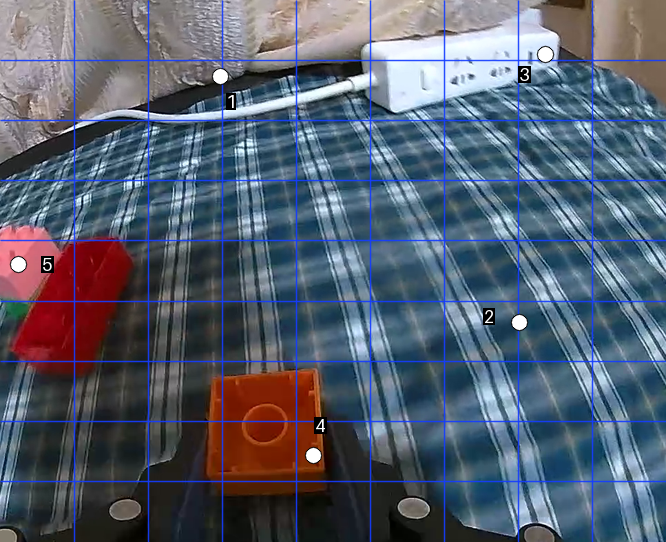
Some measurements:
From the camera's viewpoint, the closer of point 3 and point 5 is point 5.
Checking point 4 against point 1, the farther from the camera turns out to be point 1.
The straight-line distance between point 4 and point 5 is 15.3 cm.
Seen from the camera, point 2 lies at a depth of 14.8 cm.
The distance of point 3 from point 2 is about 27.6 cm.
